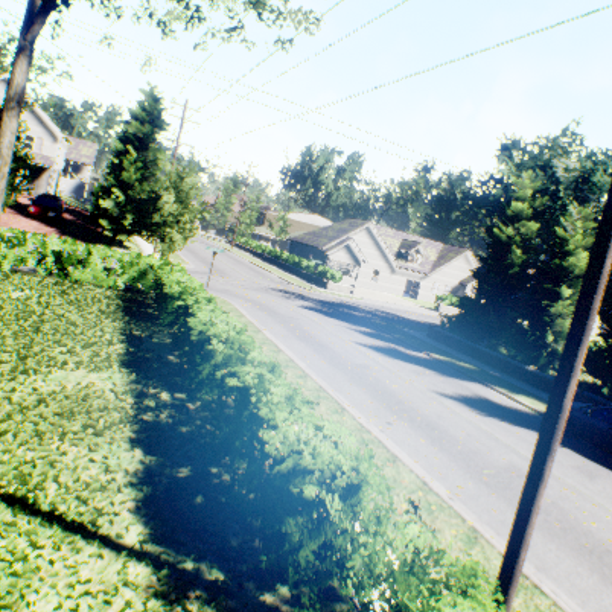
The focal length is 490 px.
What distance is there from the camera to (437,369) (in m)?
21.6

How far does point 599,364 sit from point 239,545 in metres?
18.0

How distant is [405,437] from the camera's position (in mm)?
12460

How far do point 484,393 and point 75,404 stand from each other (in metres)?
14.8

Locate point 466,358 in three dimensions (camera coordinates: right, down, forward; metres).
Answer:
(8.70, 2.81, 25.49)

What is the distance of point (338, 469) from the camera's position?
636 cm

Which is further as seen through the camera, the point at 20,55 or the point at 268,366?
the point at 20,55

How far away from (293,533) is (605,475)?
1075 cm

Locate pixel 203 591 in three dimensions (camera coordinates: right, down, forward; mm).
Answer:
(-1184, 3394, 6093)

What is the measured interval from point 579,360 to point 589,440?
40.9ft

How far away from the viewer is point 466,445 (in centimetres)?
1282

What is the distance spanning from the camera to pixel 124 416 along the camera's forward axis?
10.3 meters

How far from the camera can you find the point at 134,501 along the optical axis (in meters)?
7.58

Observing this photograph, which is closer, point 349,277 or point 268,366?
point 268,366

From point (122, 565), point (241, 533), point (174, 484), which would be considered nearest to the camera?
point (122, 565)

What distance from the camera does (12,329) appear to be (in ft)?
46.0

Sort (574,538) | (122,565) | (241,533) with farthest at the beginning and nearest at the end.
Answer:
(574,538) > (241,533) > (122,565)

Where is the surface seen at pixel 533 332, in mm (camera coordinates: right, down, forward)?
(11642, 1359, 23794)

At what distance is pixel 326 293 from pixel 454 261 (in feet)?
87.9

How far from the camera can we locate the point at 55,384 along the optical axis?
11076 millimetres

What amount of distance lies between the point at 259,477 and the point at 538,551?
5252mm

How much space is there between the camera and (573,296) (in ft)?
75.1

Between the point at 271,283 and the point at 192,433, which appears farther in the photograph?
the point at 271,283
